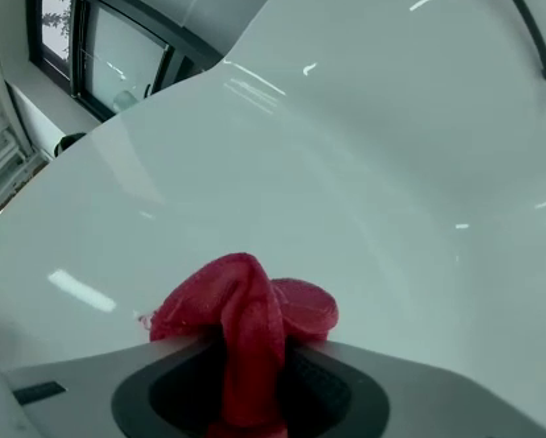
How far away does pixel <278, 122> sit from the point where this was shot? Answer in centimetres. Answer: ~25 cm
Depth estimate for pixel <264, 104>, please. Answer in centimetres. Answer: ~26 cm
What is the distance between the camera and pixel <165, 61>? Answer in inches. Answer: ~27 in
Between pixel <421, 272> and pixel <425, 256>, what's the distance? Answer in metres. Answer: ~0.02 m
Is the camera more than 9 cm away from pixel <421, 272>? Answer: yes
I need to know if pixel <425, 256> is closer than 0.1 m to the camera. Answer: no
